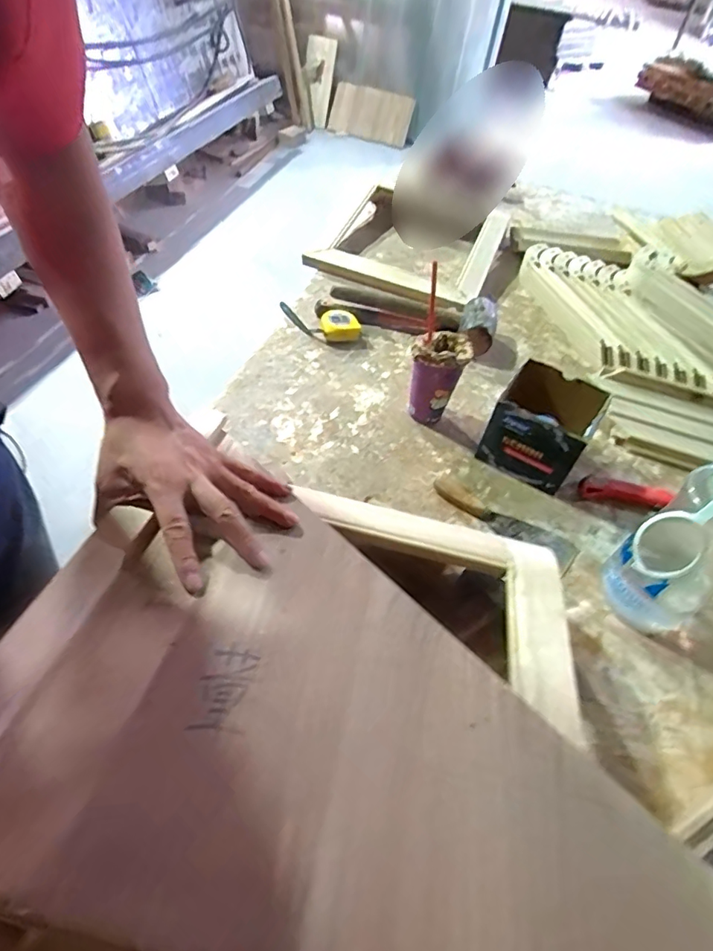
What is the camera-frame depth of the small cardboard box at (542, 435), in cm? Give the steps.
Edge pixels: (561, 371), (509, 474)
True size parallel to the image plane ≈ 16.8 cm
Apparent size = √((561 - 509)² + (474 - 371)²) = 115 px
Focal length ≈ 520 px
Depth = focal length × true size / apparent size = 520 × 16.8 / 115 = 76.0 cm
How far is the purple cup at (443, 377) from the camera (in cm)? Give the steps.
Edge pixels: (438, 331), (432, 426)
True size parallel to the image plane ≈ 14.3 cm
Apparent size = √((438 - 432)² + (426 - 331)²) = 95 px
Depth = focal length × true size / apparent size = 520 × 14.3 / 95 = 78.3 cm
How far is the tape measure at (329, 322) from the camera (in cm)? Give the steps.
Edge pixels: (286, 317), (361, 326)
True size parallel to the image plane ≈ 13.8 cm
Apparent size = √((361 - 286)² + (326 - 317)²) = 76 px
Depth = focal length × true size / apparent size = 520 × 13.8 / 76 = 94.4 cm
